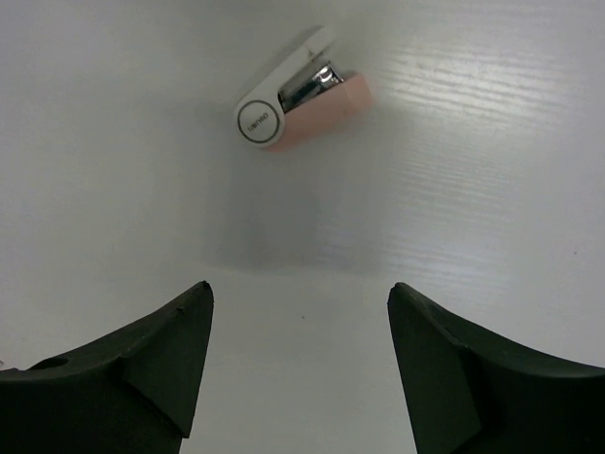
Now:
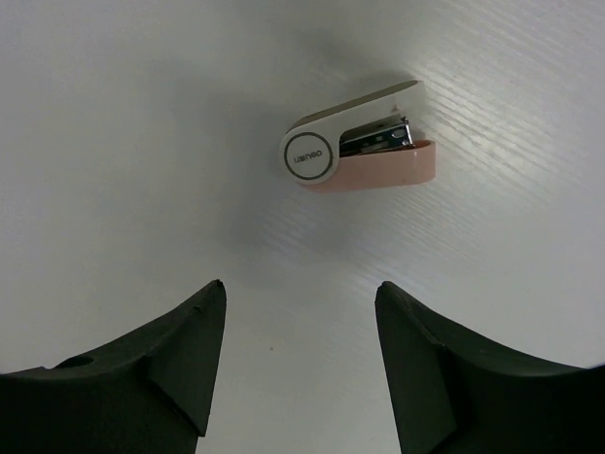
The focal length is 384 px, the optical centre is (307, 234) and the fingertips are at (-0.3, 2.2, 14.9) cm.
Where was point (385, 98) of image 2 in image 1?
[300, 49]
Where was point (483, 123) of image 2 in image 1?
[401, 42]
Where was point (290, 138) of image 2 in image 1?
[238, 111]
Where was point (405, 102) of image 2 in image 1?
[318, 46]
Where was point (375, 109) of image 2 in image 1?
[296, 61]
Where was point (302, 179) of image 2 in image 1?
[261, 143]
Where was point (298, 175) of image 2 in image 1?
[257, 141]
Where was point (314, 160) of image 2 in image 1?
[264, 123]
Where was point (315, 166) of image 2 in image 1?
[267, 128]
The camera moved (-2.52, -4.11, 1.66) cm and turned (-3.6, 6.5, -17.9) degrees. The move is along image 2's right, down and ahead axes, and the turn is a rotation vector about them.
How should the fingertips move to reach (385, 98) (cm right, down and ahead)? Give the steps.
In image 1: (300, 49)
Lens distortion: small
Corrected for the turn = (300, 49) rotated by (3.6, -6.5, 17.9) degrees = (319, 19)
Disparity in y = 19 - 98 = -79 px
Pixels from centre = 19 - 234 = -215 px
Depth = (focal length * move down - pixels from centre * move ahead) / disparity = (384 * (-4.11) - (-215) * 1.66) / (-79) = (-1578.24 - (-356.9)) / (-79) = -1221.34 / (-79) = 15.5 cm
Right of the camera = (x - centre x) * depth / focal length = (385 - 307) * 15.5 / 384 = 3.1 cm
Down from the camera = (y - centre y) * depth / focal length = (98 - 234) * 15.5 / 384 = -5.5 cm
From the fingertips = (right, down, depth) - fingertips = (3.1, -5.5, 15.5) - (-0.3, 2.2, 14.9) = (3.4, -7.7, 0.6) cm
Would the fingertips close on that exact spot? no
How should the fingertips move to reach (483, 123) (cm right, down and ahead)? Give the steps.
In image 1: (401, 42)
Lens distortion: small
Corrected for the turn = (401, 42) rotated by (3.6, -6.5, 17.9) degrees = (416, 50)
Disparity in y = 50 - 123 = -73 px
Pixels from centre = 50 - 234 = -184 px
Depth = (focal length * move down - pixels from centre * move ahead) / disparity = (384 * (-4.11) - (-184) * 1.66) / (-73) = (-1578.24 - (-305.44)) / (-73) = -1272.8 / (-73) = 17.4 cm
Right of the camera = (x - centre x) * depth / focal length = (483 - 307) * 17.4 / 384 = 8.0 cm
Down from the camera = (y - centre y) * depth / focal length = (123 - 234) * 17.4 / 384 = -5.0 cm
From the fingertips = (right, down, depth) - fingertips = (8.0, -5.0, 17.4) - (-0.3, 2.2, 14.9) = (8.3, -7.2, 2.5) cm
Would the fingertips close on that exact spot? no
